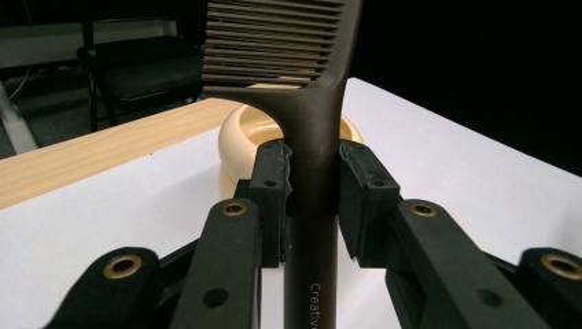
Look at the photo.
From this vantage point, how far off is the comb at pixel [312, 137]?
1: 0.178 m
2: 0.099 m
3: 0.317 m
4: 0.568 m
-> 2
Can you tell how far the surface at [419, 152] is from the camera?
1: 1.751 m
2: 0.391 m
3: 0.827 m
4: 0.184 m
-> 2
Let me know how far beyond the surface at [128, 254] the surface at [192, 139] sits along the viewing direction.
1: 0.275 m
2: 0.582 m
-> 1
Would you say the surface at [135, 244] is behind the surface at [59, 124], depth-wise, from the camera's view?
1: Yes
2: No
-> 2
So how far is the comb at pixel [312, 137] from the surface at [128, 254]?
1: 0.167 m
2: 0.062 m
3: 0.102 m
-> 2
